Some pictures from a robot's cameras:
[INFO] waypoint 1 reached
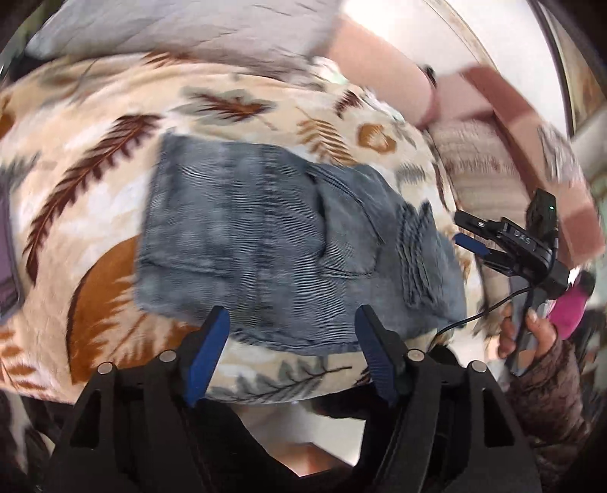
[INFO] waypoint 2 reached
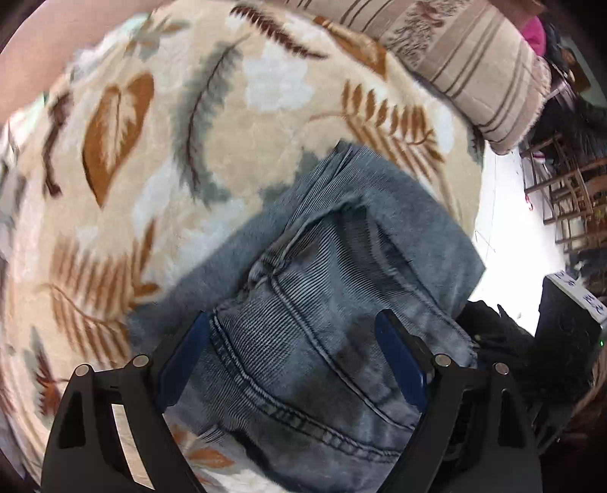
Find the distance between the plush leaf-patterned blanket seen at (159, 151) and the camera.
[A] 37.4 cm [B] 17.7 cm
[B] 17.7 cm
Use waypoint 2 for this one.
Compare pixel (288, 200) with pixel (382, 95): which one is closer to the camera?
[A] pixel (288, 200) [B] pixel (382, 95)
[A] pixel (288, 200)
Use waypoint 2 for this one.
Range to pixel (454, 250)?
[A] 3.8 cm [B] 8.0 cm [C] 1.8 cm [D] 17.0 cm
[D] 17.0 cm
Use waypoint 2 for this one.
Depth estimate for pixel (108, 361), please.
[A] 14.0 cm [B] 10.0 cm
[A] 14.0 cm
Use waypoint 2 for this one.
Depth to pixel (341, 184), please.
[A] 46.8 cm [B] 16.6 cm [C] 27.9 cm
[B] 16.6 cm
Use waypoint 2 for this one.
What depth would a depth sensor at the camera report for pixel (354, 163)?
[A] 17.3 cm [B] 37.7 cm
[A] 17.3 cm
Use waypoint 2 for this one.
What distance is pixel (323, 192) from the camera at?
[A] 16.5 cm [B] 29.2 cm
[A] 16.5 cm
